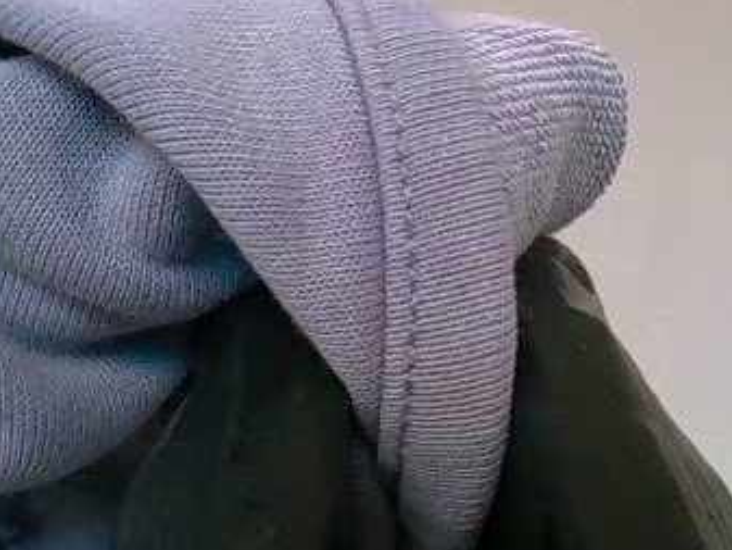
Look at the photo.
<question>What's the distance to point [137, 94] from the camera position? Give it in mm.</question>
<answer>About 66 mm.</answer>
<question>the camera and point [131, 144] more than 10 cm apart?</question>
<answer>no</answer>
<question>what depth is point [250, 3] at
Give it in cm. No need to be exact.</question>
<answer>I'd estimate 7 cm.</answer>
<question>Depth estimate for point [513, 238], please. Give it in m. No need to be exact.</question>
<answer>The depth is 0.07 m.</answer>
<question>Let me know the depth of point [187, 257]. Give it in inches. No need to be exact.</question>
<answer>That's 3 in.</answer>
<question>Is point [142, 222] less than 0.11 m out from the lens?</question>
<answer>yes</answer>
